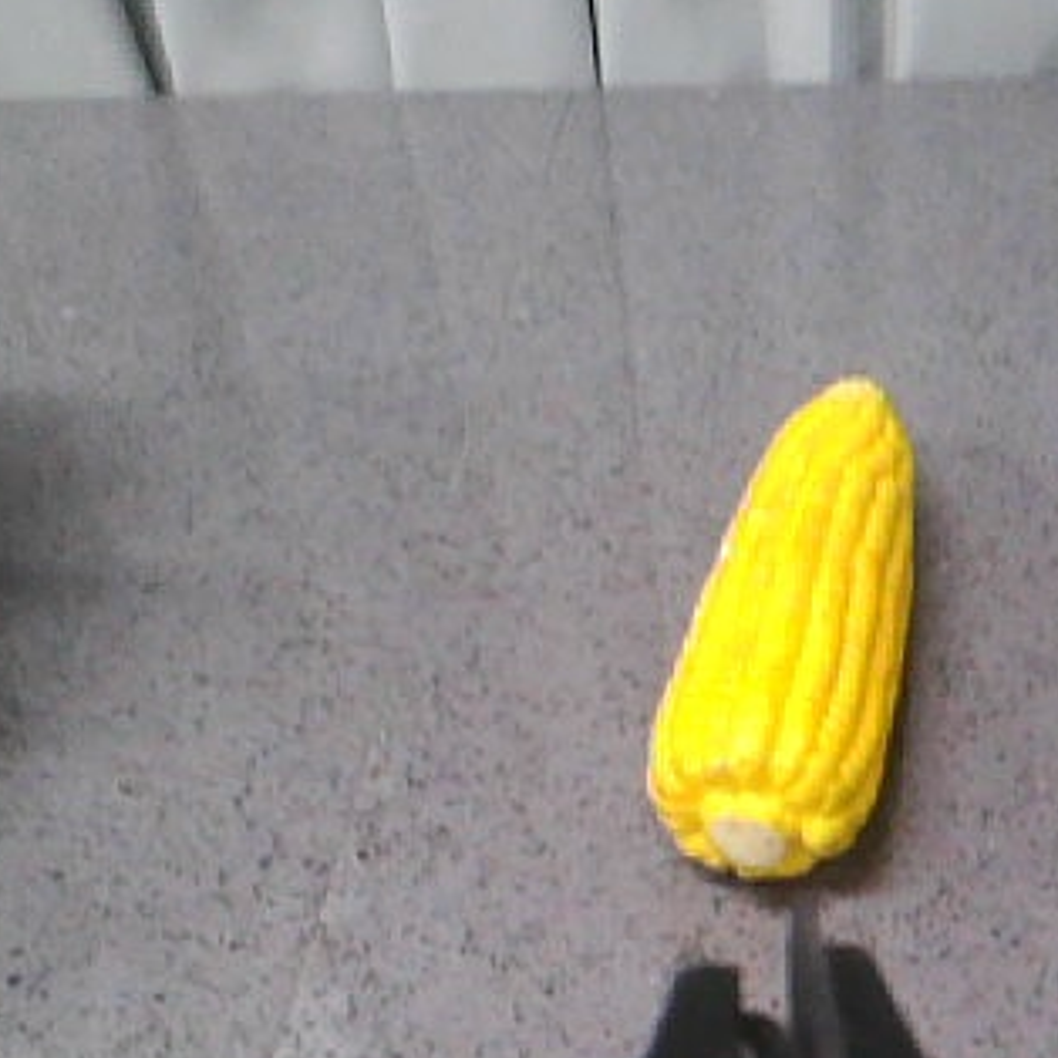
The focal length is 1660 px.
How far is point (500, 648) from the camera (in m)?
0.439
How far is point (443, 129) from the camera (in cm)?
70.1
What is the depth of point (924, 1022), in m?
0.341
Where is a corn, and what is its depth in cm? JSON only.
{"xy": [783, 689], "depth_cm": 35.6}
